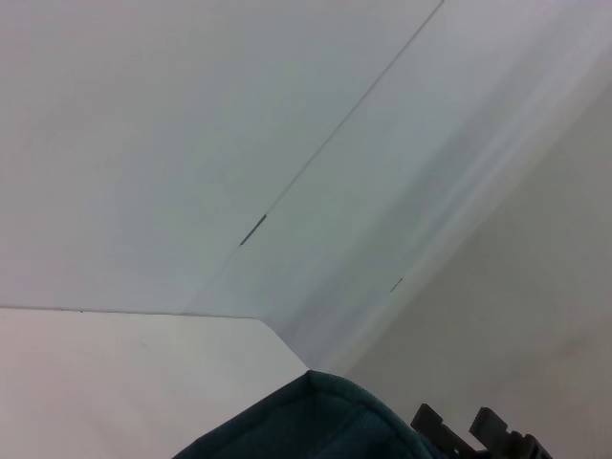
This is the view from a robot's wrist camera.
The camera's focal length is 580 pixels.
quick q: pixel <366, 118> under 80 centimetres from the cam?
yes
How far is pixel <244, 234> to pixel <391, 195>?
31.1 centimetres
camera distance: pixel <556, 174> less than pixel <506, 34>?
no
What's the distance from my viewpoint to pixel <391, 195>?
85.2 centimetres
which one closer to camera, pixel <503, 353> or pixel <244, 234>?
pixel <244, 234>
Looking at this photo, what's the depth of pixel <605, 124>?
145.9 centimetres
